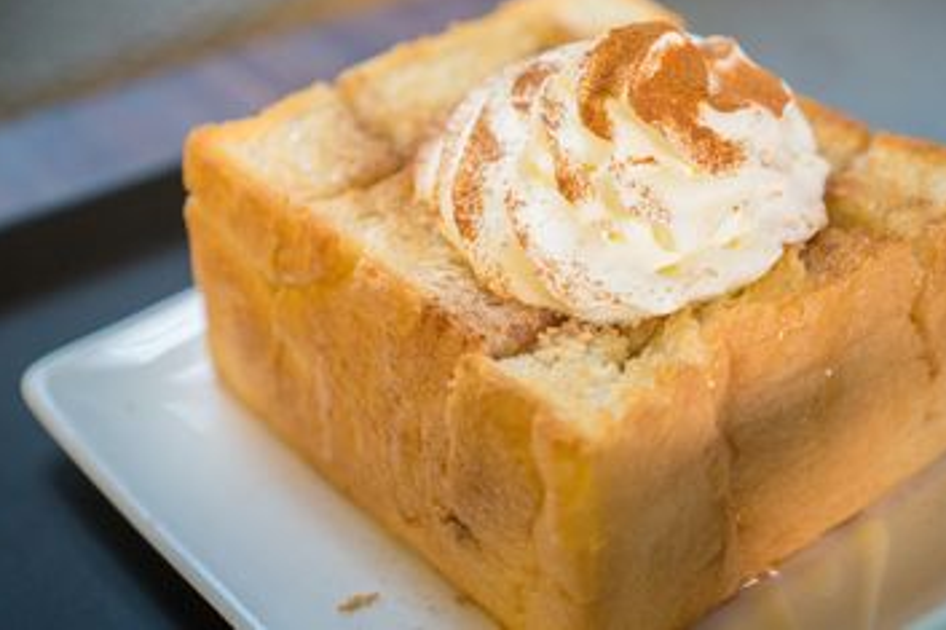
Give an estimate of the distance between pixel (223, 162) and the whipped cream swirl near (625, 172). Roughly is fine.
approximately 8 centimetres
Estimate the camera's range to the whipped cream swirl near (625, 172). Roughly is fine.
approximately 34 centimetres
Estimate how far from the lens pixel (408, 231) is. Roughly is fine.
approximately 36 centimetres
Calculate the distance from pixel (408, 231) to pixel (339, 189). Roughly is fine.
approximately 2 centimetres
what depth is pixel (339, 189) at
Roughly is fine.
approximately 38 centimetres
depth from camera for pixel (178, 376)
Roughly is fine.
approximately 40 centimetres
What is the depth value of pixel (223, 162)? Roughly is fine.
approximately 38 centimetres
